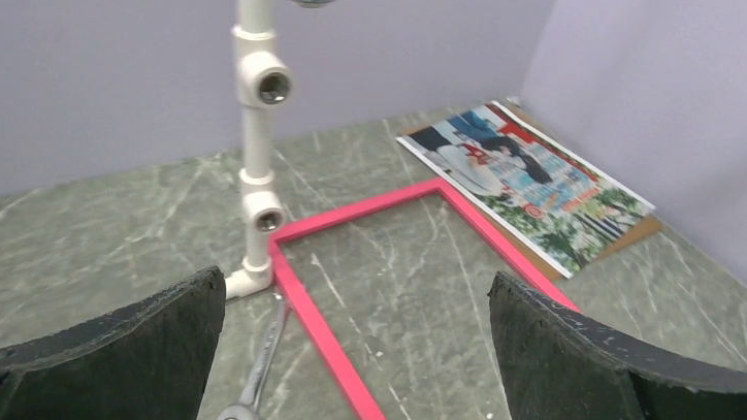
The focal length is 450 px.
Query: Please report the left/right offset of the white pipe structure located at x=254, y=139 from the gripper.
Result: Best guess: 11.0 cm to the left.
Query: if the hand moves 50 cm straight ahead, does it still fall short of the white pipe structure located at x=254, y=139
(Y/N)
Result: N
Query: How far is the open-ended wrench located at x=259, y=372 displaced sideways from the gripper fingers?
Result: 12.5 cm to the left or so.
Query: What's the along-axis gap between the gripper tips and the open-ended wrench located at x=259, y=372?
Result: About 10.4 cm along the axis.
